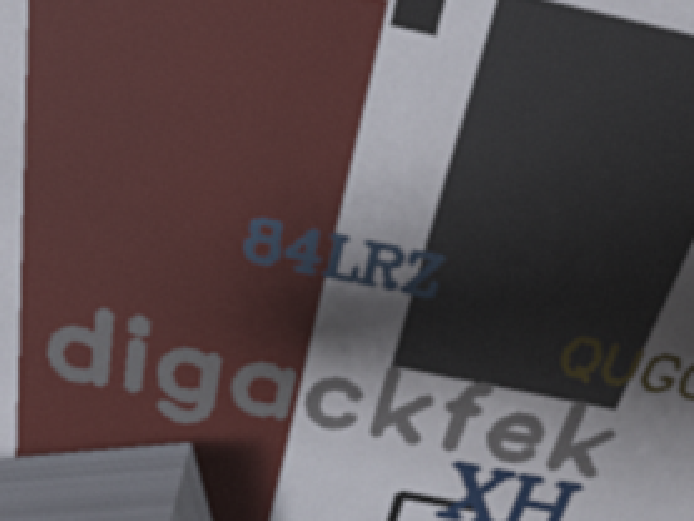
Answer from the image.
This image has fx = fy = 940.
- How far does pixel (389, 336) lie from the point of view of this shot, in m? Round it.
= 0.15
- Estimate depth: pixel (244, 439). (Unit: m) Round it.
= 0.16
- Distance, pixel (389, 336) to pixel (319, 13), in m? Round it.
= 0.05
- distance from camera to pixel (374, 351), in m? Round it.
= 0.15
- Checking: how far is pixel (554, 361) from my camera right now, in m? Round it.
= 0.15
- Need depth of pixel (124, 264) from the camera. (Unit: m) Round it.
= 0.15
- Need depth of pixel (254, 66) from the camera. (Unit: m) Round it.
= 0.13
